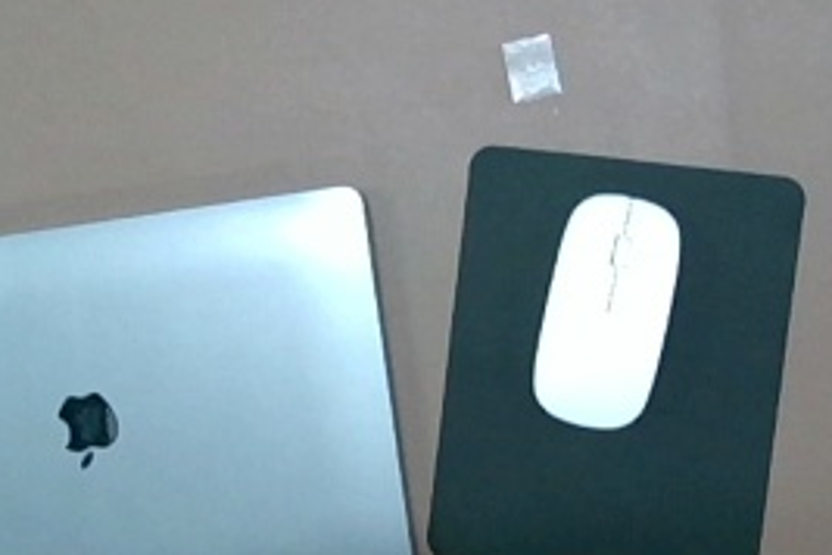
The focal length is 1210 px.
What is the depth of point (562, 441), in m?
0.594
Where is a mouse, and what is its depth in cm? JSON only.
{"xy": [602, 310], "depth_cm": 58.7}
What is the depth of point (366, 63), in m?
0.591
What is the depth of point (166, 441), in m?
0.595
